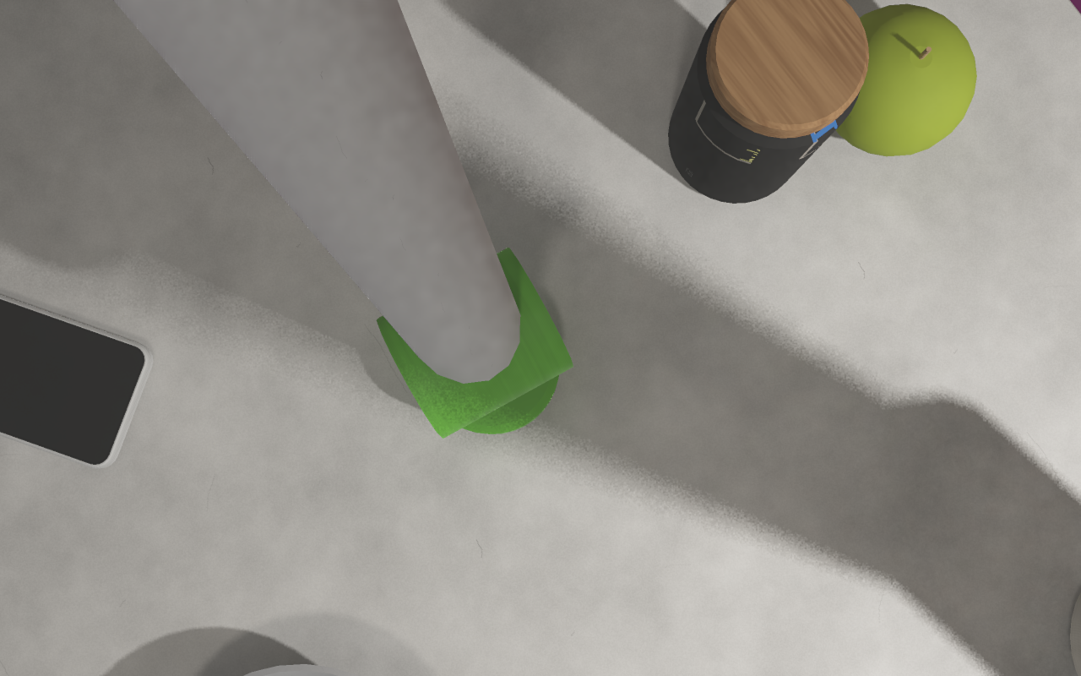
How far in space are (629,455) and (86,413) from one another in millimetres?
286

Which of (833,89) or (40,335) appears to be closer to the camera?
(833,89)

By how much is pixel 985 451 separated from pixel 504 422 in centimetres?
25.6

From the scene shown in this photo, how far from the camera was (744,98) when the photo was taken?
43.9cm

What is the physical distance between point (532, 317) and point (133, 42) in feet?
1.089

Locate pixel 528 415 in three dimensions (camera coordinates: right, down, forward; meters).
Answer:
(-0.006, 0.039, 0.524)

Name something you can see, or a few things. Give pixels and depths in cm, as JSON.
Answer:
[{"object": "jar", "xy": [765, 94], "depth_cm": 43.9}]

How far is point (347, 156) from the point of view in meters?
0.197

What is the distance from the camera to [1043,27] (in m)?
0.578

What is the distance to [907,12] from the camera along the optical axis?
0.515 meters

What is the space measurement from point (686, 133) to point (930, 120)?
119 mm

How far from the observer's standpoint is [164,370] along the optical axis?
1.840ft

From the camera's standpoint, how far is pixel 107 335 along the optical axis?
55.5 cm

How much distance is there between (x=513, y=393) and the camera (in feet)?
1.312

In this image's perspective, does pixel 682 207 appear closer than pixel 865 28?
No

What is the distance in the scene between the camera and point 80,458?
0.548m

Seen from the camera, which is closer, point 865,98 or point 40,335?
point 865,98

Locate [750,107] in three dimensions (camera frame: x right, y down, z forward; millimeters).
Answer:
(88, -96, 439)
